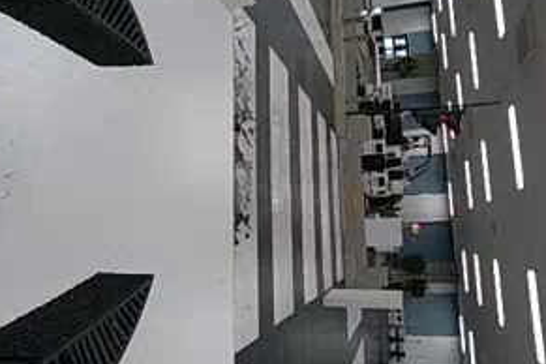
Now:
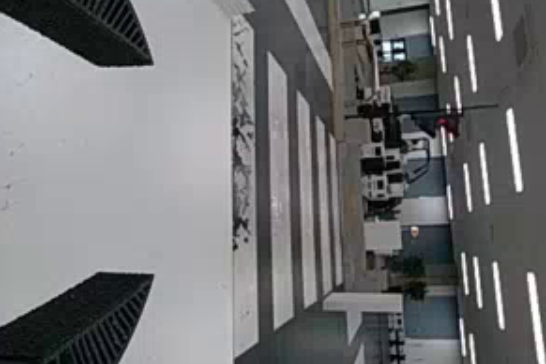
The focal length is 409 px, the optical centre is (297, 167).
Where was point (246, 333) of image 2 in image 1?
[247, 328]
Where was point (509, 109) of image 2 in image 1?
[511, 107]
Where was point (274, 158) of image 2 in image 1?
[276, 154]
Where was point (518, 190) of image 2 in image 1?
[519, 188]
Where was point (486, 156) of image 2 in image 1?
[488, 154]
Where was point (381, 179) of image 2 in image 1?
[382, 176]
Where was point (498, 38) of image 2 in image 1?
[500, 36]
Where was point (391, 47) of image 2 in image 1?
[392, 44]
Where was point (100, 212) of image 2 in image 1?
[101, 207]
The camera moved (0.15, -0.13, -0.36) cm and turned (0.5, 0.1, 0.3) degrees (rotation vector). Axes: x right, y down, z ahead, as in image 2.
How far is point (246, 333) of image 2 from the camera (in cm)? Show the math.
Same point in image 1: (247, 328)
Lens distortion: small
Without the rotation = (247, 328) rotated by (-0.5, -0.1, -0.3) degrees = (247, 332)
Disparity in x = 247 - 246 = 1 px, too small to triangulate
Estimated depth ≈ 255.4 cm
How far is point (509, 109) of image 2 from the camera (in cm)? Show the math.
Same point in image 1: (511, 107)
Lens distortion: small
Without the rotation = (511, 107) rotated by (-0.5, -0.1, -0.3) degrees = (510, 110)
Disparity in x = 510 - 509 = 1 px, too small to triangulate
Estimated depth ≈ 604.0 cm
